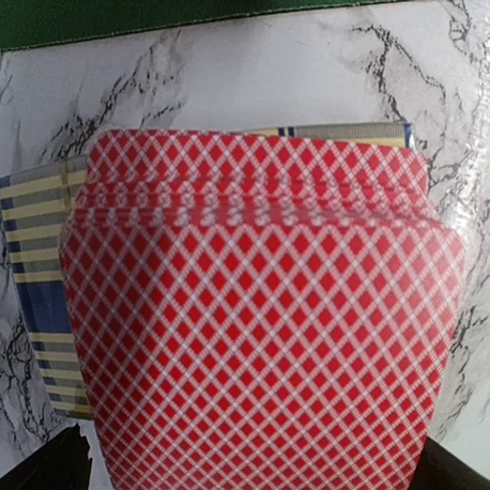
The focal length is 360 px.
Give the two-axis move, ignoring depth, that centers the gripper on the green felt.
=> left: 4.6 centimeters, up: 11.6 centimeters
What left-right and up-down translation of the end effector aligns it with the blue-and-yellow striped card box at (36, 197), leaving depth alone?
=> left: 4.4 centimeters, up: 7.1 centimeters
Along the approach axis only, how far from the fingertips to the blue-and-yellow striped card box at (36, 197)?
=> ~0.7 centimeters
